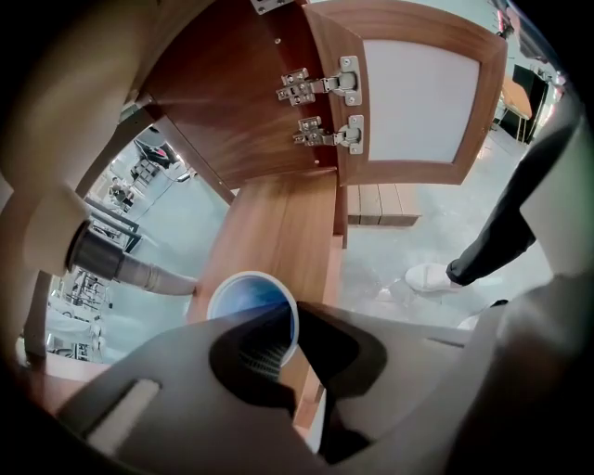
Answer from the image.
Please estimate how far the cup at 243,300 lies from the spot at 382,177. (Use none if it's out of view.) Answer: 292 millimetres or so.
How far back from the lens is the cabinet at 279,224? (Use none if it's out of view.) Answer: Depth: 218 millimetres.
